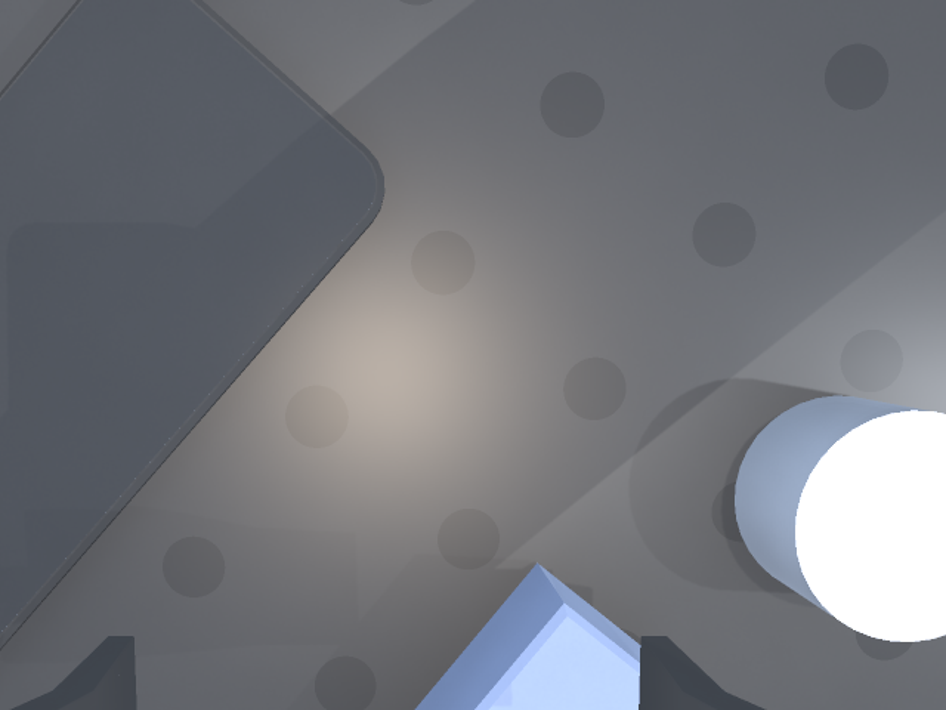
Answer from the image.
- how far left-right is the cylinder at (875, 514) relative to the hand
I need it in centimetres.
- Right by 9.7 centimetres
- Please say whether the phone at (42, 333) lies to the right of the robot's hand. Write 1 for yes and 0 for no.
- 0
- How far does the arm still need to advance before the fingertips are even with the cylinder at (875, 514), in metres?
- Approx. 0.023 metres
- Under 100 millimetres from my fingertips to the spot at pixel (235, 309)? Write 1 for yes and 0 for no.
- 1
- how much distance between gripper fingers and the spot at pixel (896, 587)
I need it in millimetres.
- Approx. 105 millimetres
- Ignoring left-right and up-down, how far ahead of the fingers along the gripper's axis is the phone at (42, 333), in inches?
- Approx. 1.4 inches
